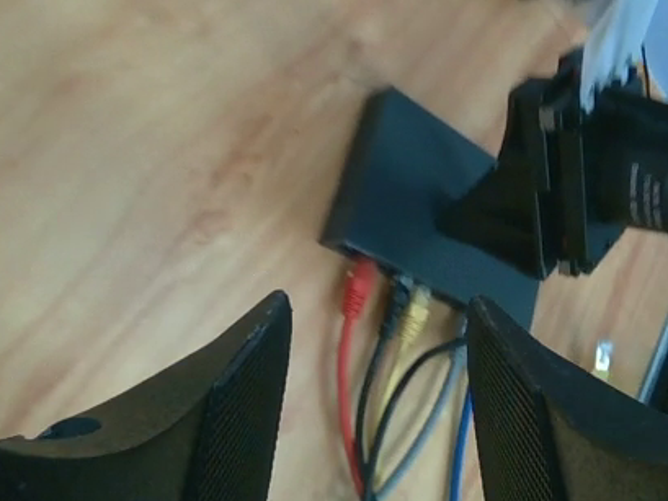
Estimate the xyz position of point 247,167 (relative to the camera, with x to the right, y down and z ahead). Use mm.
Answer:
(-46, -45, 343)

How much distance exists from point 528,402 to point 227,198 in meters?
0.266

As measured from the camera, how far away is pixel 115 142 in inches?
12.07

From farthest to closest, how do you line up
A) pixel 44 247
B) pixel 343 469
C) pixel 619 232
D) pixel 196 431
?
pixel 343 469
pixel 619 232
pixel 44 247
pixel 196 431

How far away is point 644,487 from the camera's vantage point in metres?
0.049

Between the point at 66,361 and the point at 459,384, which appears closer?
the point at 66,361

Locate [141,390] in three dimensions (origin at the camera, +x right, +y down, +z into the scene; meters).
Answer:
(-0.027, 0.020, 0.094)

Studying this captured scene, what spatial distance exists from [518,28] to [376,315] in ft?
0.848

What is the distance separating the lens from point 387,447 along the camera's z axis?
37.7 cm

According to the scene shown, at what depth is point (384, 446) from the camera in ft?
1.232

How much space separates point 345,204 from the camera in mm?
355

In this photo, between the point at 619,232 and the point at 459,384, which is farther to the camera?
the point at 459,384

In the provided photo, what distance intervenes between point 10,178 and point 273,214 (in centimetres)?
12.6

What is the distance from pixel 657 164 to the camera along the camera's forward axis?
25.5cm

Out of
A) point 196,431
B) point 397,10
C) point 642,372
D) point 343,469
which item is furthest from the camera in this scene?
point 642,372

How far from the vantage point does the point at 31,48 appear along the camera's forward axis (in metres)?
0.290

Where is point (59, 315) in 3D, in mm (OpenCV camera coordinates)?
(-119, 28, 288)

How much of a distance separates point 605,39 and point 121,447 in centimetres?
25.3

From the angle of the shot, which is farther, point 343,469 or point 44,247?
point 343,469

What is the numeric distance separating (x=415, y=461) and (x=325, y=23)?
269 millimetres

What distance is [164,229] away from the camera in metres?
0.316

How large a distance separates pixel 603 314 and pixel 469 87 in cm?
21.7

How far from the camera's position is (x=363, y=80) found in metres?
0.390
